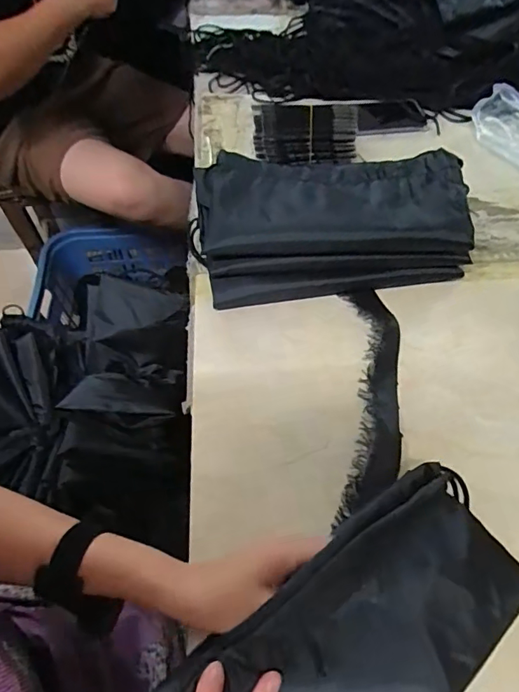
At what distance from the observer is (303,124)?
0.560m

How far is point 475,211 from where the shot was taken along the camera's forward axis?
0.623 meters

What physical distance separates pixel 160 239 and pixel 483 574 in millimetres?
1101

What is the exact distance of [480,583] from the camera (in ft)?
1.024

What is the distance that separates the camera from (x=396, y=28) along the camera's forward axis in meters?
0.771

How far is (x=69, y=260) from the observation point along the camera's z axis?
4.286 feet

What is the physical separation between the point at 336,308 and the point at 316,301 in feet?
0.084

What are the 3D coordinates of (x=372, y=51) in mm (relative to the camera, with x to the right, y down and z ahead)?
(182, -475, 782)

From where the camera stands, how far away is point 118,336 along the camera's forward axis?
62.5cm

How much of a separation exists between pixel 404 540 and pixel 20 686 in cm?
27.3

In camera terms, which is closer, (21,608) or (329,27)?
(21,608)

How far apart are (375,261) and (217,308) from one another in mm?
178

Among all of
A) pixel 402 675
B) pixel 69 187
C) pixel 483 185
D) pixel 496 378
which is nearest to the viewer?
pixel 402 675

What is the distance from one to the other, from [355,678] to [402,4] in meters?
0.890

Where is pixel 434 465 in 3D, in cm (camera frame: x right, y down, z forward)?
(12.1, 8.3, 33.5)

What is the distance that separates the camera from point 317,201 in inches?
20.79

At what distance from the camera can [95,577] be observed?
1.106ft

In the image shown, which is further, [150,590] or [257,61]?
[257,61]

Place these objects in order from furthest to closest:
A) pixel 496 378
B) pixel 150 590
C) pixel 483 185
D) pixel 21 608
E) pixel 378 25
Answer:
pixel 378 25
pixel 483 185
pixel 496 378
pixel 21 608
pixel 150 590

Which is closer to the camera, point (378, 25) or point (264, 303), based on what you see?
point (264, 303)

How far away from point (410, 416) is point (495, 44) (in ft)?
2.292

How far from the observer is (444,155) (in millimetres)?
525

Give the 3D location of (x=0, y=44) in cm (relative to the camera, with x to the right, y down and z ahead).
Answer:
(-39.7, -46.3, 74.6)
